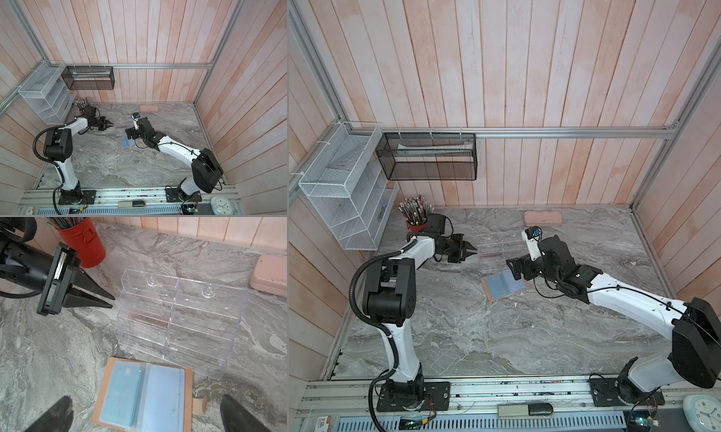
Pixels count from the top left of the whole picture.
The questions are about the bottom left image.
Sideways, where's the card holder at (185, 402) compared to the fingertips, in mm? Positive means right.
61
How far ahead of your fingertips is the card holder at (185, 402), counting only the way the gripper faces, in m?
0.10
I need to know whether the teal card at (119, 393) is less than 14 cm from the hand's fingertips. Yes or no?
no
